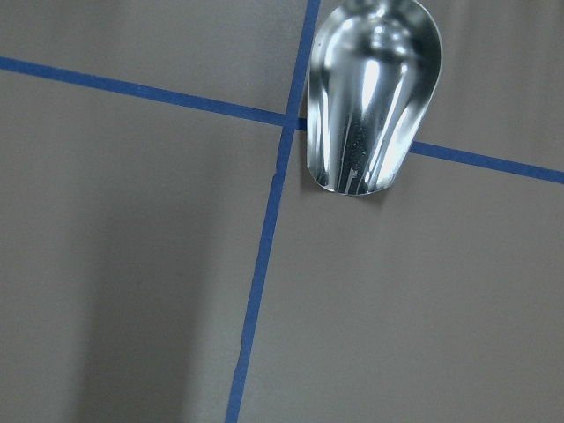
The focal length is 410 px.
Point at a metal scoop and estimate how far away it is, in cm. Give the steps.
Location: (374, 63)
Edges: (309, 94), (429, 99)
Span in pixels = sqrt((429 - 309)**2 + (99 - 94)**2) = 120 px
True span ~ 9.0 cm
Depth = focal length * true span / span in pixels = 410 * 9.0 / 120 = 30.8 cm
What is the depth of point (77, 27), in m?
0.32
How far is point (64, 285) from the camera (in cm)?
32.2
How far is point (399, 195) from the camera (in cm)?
33.6
